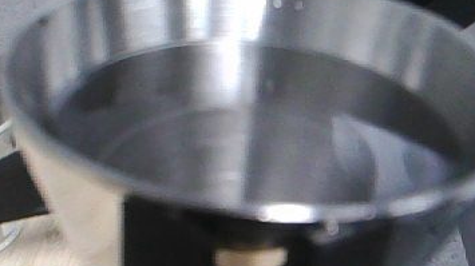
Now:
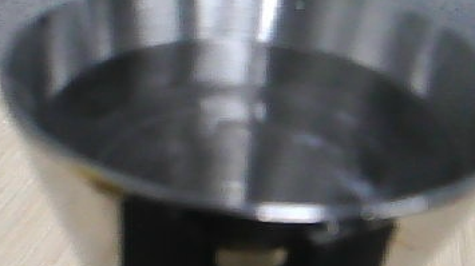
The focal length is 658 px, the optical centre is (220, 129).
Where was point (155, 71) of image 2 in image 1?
moved
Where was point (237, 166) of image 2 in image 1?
moved
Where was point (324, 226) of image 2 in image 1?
on the gripper
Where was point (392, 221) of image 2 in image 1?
on the gripper
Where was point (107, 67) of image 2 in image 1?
moved
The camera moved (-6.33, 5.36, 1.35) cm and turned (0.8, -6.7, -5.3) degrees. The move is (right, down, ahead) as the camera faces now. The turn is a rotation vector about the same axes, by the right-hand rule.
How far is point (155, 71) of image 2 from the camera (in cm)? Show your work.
Match in image 1: it moved, so can't triangulate
Depth by eye ≈ 10.9 cm
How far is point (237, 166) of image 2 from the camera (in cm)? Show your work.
Match in image 1: it moved, so can't triangulate
Depth by eye ≈ 11.2 cm
